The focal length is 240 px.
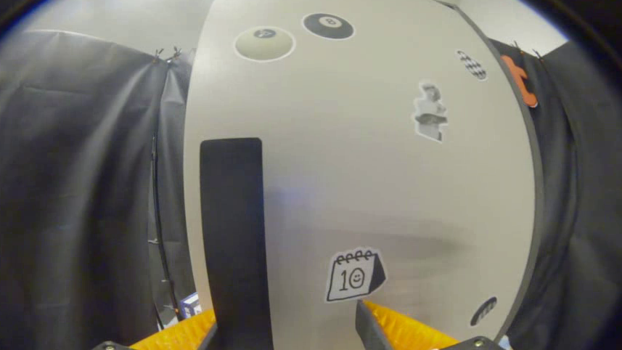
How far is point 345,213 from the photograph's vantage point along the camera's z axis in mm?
142

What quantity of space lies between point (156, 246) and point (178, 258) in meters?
0.110

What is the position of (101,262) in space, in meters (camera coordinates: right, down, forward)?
(-0.727, 0.304, 0.527)

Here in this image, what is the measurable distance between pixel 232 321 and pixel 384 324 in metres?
0.084

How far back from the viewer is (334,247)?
0.454 ft

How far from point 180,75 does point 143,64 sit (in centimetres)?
19.7

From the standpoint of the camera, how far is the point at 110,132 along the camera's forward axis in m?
0.613

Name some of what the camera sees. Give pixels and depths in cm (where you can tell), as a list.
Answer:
- calendar sticker (355, 275)
- handle (234, 248)
- small box (189, 304): 43.6 cm

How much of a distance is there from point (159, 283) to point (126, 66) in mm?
1016

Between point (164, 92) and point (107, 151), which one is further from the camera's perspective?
point (164, 92)

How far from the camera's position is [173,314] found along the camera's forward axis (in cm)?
68.3

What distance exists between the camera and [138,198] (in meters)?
0.707

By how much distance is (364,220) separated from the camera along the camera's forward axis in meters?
0.143

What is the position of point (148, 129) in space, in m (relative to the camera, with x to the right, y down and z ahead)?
(-0.613, -0.232, 0.752)

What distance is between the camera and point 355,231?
0.141 meters

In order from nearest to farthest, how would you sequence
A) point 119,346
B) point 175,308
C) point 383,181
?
point 119,346 → point 383,181 → point 175,308

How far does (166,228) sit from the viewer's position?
72.0 centimetres

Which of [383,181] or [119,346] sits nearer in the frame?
[119,346]
